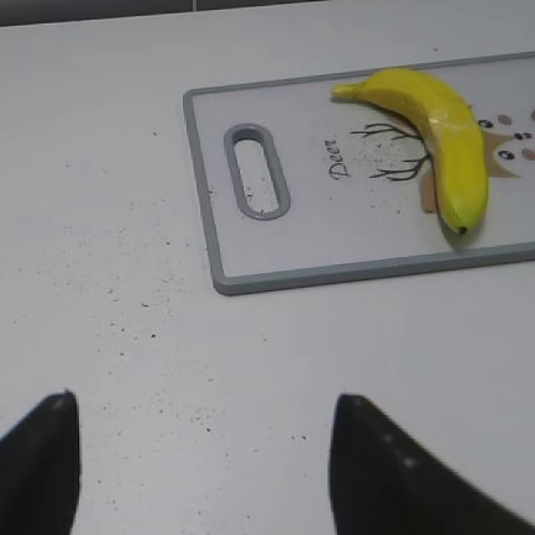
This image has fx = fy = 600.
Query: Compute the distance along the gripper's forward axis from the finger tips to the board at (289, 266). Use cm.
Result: 29.3 centimeters
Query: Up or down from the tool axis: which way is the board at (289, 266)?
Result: down
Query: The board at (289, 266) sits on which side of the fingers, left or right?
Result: right
